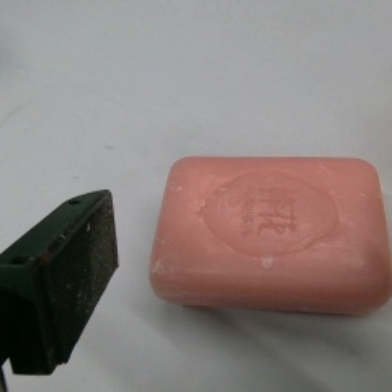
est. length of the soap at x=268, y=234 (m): 0.074
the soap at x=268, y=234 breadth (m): 0.053
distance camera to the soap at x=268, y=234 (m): 0.113
